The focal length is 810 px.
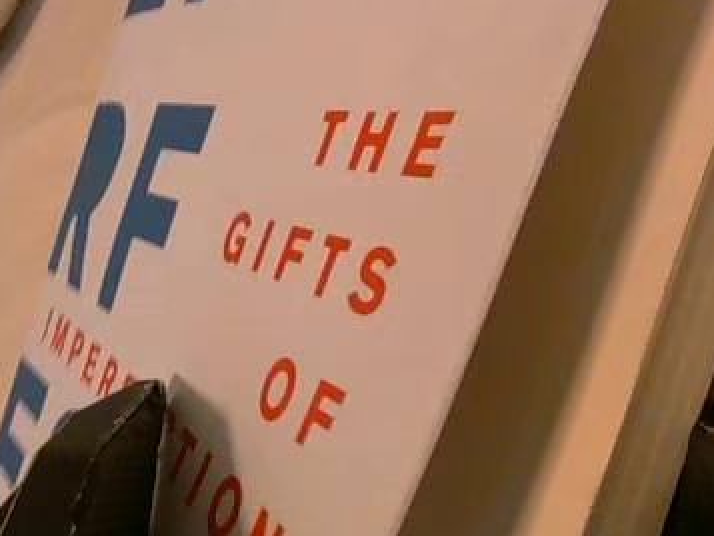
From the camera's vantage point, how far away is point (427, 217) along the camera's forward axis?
86mm

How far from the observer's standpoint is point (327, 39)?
0.116 metres

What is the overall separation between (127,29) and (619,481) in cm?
14.4

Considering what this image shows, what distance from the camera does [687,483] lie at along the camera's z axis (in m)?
0.091

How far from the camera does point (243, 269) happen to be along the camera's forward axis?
0.370ft

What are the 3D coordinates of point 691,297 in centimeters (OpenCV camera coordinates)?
(3.6, 0.3, 8.9)

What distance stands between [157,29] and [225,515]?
0.361 ft

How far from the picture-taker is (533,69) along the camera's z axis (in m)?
0.081

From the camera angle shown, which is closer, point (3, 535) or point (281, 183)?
point (3, 535)

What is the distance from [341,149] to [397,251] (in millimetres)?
21

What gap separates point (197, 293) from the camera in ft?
0.399

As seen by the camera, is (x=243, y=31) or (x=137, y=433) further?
(x=243, y=31)

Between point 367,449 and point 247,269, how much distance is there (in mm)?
39

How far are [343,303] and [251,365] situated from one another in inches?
0.68

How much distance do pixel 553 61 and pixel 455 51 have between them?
0.015 metres

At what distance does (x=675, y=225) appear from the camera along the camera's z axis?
87mm

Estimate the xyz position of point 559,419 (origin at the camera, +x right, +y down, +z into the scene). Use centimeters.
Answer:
(2.2, 1.6, 8.8)

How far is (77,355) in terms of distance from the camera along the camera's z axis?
0.153 m

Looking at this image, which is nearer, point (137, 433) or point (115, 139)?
point (137, 433)

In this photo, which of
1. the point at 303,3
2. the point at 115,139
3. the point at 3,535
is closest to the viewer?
the point at 3,535

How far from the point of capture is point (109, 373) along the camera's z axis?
138 mm

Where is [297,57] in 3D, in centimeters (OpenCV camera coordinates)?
(-0.9, -3.1, 12.1)

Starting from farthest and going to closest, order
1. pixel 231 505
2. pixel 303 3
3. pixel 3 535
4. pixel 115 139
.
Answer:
1. pixel 115 139
2. pixel 303 3
3. pixel 231 505
4. pixel 3 535
